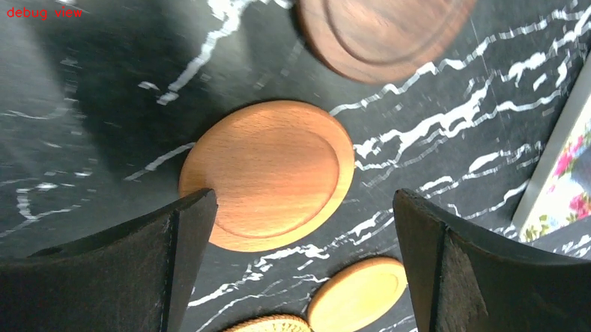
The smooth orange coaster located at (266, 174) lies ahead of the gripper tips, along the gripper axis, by 11 millimeters.
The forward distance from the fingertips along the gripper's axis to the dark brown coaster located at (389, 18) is 52 millimeters.
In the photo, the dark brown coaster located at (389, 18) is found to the right of the gripper.
